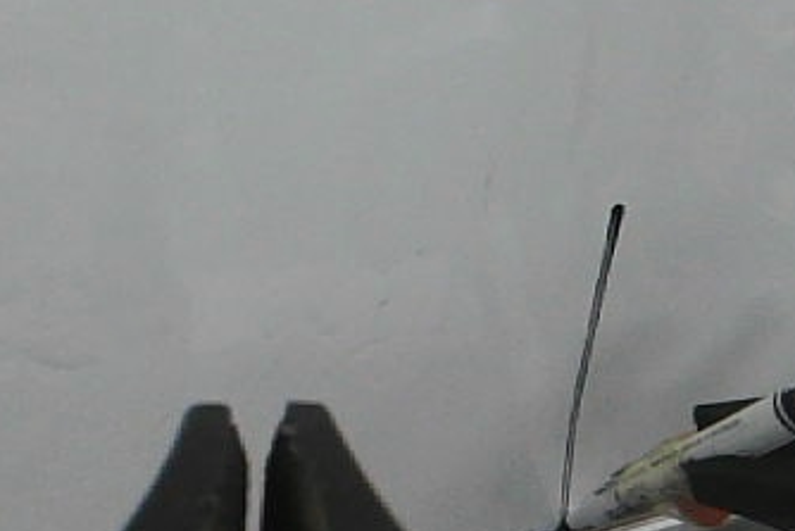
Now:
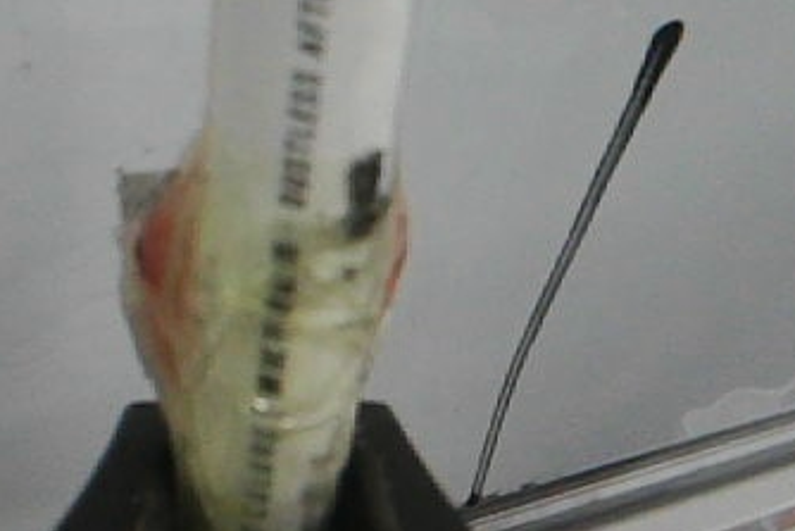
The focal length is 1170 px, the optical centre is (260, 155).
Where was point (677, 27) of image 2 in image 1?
[620, 208]
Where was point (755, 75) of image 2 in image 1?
[667, 235]
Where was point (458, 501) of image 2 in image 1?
out of view
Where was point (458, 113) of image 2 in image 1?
[522, 254]
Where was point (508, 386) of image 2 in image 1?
[569, 446]
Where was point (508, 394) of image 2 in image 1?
[570, 452]
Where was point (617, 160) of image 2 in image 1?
[605, 286]
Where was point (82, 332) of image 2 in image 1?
[351, 380]
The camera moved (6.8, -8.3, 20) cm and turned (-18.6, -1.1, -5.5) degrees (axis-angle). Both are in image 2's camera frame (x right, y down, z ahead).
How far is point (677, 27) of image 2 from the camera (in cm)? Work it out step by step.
Match in image 1: (620, 208)
Lens distortion: small
Without the rotation = (620, 208) rotated by (18.6, 1.1, 5.5) degrees = (670, -143)
Shift in y = -143 - 27 = -170 px
Pixels from centre = -143 - 155 = -298 px
Depth = (focal length × move down - pixels from centre × move ahead) / shift = (1170 × (-8.3) - (-298) × 20) / (-170) = (-9711 - (-5960)) / (-170) = -3751 / (-170) = 22.1 cm
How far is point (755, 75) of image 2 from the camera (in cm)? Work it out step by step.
Match in image 1: (667, 235)
Lens distortion: small
Without the rotation = (667, 235) rotated by (18.6, 1.1, 5.5) degrees = (712, -110)
Shift in y = -110 - 75 = -185 px
Pixels from centre = -110 - 155 = -265 px
Depth = (focal length × move down - pixels from centre × move ahead) / shift = (1170 × (-8.3) - (-265) × 20) / (-185) = (-9711 - (-5300)) / (-185) = -4411 / (-185) = 23.8 cm
